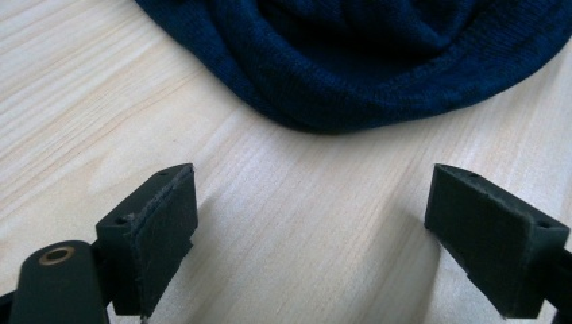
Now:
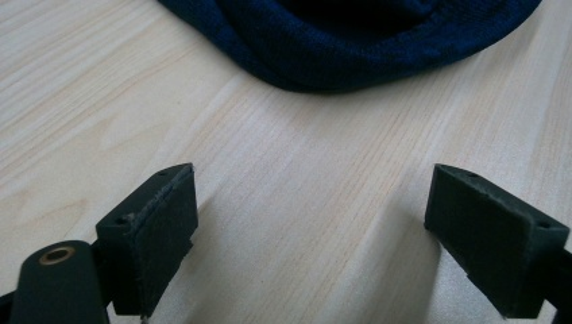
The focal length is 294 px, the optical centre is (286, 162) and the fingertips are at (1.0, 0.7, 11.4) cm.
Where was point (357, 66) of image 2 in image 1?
[370, 113]
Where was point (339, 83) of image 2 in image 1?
[349, 125]
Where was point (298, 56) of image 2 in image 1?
[305, 96]
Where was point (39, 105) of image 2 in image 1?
[25, 141]
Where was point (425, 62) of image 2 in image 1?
[445, 107]
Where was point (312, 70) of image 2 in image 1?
[319, 112]
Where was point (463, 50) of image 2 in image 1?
[486, 92]
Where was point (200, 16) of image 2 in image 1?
[199, 46]
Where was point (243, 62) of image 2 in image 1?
[245, 98]
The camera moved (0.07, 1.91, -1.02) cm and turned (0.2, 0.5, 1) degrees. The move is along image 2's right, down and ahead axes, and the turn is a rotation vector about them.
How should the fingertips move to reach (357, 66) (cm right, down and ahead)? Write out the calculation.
In image 1: (370, 113)
Lens distortion: small
With the camera's turn undone = (370, 113) rotated by (-0.2, -0.5, -1) degrees = (366, 113)
Disparity in y = 113 - 66 = 47 px
Pixels from centre = 113 - 162 = -49 px
Depth = (focal length * move down - pixels from centre * move ahead) / disparity = (294 * 1.91 - (-49) * (-1.02)) / 47 = (561.54 - 49.98) / 47 = 511.56 / 47 = 10.9 cm
Right of the camera = (x - centre x) * depth / focal length = (357 - 286) * 10.9 / 294 = 2.6 cm
Down from the camera = (y - centre y) * depth / focal length = (66 - 162) * 10.9 / 294 = -3.6 cm
From the fingertips = (right, down, depth) - fingertips = (2.6, -3.6, 10.9) - (1.0, 0.7, 11.4) = (1.6, -4.3, -0.5) cm
If I closed now, would that point be between the fingertips? no
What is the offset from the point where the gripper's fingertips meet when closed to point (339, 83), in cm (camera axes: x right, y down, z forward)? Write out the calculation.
In image 1: (349, 125)
Lens distortion: small
With the camera's turn undone = (349, 125) rotated by (-0.2, -0.5, -1) degrees = (346, 125)
Disparity in y = 125 - 83 = 42 px
Pixels from centre = 125 - 162 = -37 px
Depth = (focal length * move down - pixels from centre * move ahead) / disparity = (294 * 1.91 - (-37) * (-1.02)) / 42 = (561.54 - 37.74) / 42 = 523.8 / 42 = 12.5 cm
Right of the camera = (x - centre x) * depth / focal length = (339 - 286) * 12.5 / 294 = 2.3 cm
Down from the camera = (y - centre y) * depth / focal length = (83 - 162) * 12.5 / 294 = -3.4 cm
From the fingertips = (right, down, depth) - fingertips = (2.3, -3.4, 12.5) - (1.0, 0.7, 11.4) = (1.3, -4.1, 1.1) cm
If I closed now, would that point be between the fingertips? no
